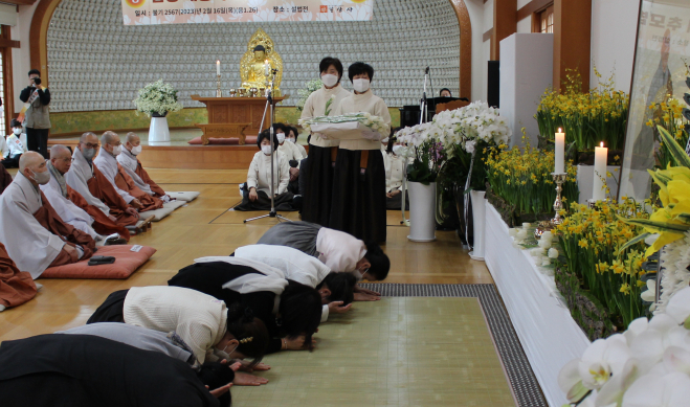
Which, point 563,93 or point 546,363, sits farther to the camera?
point 563,93

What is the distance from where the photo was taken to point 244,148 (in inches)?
463

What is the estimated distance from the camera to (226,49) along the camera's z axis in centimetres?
1535

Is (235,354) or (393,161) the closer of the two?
(235,354)

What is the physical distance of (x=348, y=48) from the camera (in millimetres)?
14774

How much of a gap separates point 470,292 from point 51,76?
438 inches

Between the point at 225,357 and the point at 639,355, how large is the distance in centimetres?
261

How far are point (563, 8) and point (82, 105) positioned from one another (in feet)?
35.8

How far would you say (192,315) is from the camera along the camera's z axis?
2.90 m

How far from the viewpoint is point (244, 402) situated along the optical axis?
126 inches

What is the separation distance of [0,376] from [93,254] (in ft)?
12.9

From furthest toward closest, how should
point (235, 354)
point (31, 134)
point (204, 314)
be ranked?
point (31, 134)
point (235, 354)
point (204, 314)

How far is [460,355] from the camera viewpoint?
372 cm

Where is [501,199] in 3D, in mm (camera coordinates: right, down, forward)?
(969, -24, 4951)

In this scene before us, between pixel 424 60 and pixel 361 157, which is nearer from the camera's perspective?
pixel 361 157

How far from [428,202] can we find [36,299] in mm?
3090

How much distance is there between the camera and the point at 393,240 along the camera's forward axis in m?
6.60

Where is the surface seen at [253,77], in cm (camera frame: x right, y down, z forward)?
(-164, -225, 1430)

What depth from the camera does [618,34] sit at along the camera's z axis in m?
4.89

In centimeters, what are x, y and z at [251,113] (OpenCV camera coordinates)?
(-147, -142, 1253)

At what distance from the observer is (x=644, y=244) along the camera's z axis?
2176 millimetres

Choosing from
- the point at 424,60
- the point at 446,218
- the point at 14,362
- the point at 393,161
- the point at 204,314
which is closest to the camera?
the point at 14,362

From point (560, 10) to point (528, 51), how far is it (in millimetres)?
407
